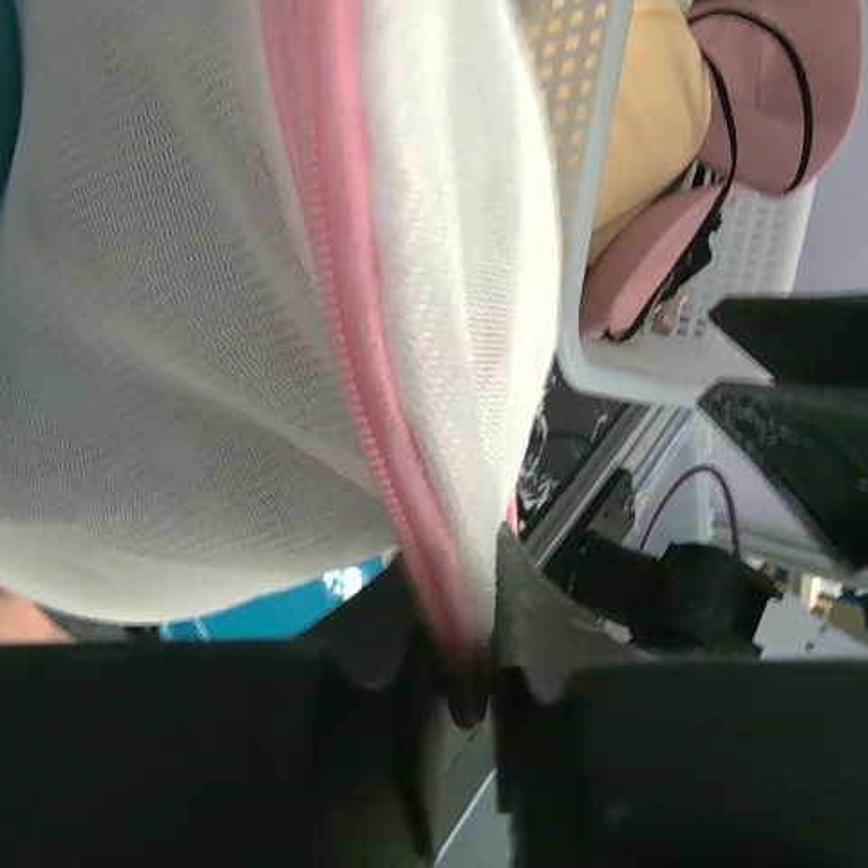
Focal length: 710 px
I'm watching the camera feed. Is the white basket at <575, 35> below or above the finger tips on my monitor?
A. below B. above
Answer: B. above
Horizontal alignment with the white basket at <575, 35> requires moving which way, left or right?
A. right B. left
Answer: A. right
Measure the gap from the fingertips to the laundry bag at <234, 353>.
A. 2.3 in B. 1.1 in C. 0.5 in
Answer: A. 2.3 in
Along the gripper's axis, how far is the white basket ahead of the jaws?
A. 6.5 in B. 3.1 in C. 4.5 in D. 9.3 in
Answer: D. 9.3 in
